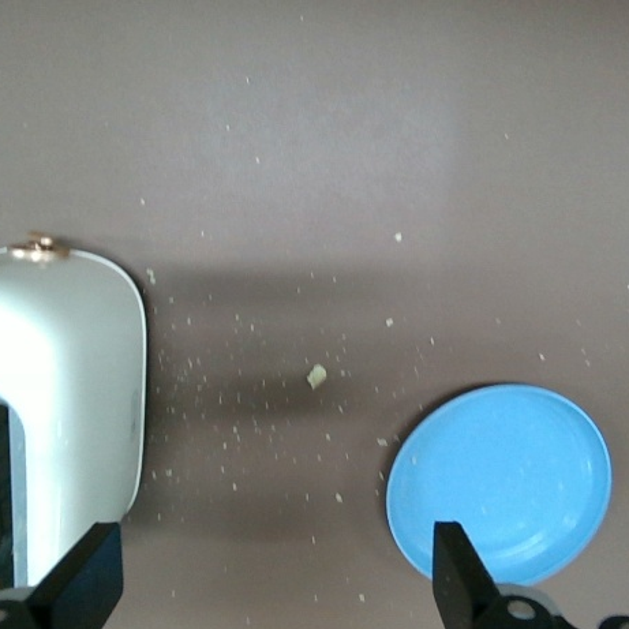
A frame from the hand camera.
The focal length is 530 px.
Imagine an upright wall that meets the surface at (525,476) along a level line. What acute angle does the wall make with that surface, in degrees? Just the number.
89
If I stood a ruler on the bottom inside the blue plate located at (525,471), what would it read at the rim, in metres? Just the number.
0.019
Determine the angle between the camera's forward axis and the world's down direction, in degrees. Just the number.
12
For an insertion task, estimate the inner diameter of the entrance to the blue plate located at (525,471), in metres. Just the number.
0.191
